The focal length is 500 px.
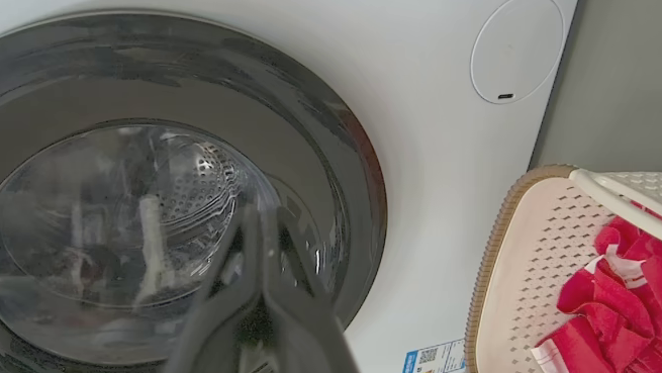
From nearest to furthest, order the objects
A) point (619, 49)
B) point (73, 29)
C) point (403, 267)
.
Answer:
point (73, 29) < point (619, 49) < point (403, 267)

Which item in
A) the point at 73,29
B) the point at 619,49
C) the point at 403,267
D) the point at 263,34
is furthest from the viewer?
the point at 403,267

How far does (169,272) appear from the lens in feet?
1.691

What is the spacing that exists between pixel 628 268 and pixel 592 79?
0.178m

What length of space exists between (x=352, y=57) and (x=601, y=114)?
25.2 centimetres

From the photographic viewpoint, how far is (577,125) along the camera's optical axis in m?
0.546

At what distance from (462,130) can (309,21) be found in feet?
0.669

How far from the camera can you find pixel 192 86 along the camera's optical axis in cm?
36.8

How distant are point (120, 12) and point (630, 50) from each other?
1.403ft

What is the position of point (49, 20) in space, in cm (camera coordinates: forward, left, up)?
(31.1, 18.7, 11.0)

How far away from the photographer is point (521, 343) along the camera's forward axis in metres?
0.551

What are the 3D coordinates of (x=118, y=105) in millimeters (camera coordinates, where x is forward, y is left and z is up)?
(354, 156, 59)

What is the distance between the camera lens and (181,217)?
48.5 centimetres

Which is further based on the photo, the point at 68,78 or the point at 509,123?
the point at 509,123

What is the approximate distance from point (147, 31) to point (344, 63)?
17.1cm

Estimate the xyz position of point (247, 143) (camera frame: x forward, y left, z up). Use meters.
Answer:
(0.413, 0.070, 0.035)

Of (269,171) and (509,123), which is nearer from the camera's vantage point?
(269,171)

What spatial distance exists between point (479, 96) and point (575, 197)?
125 mm

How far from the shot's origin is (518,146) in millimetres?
568

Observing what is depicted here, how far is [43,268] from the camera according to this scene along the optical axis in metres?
0.442

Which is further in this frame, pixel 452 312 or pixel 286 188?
pixel 452 312

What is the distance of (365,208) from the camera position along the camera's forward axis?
1.605ft

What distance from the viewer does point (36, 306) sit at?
458 millimetres
